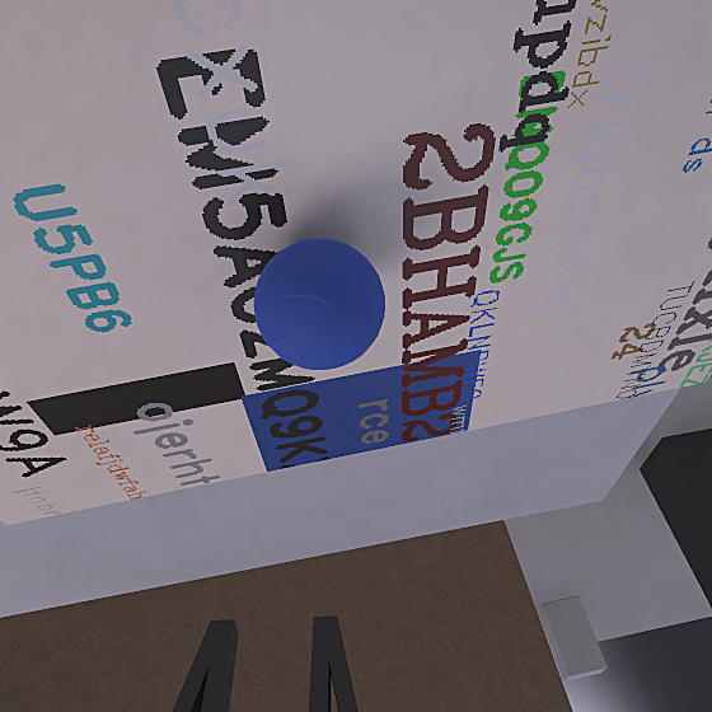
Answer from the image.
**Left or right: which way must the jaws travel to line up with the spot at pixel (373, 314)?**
right

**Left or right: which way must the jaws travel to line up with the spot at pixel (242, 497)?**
left

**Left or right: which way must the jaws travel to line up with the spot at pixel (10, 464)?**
left

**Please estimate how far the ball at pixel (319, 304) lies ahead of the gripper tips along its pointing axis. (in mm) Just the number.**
85

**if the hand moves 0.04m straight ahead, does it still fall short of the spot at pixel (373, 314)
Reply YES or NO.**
YES

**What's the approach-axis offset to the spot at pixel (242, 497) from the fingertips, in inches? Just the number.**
6.0

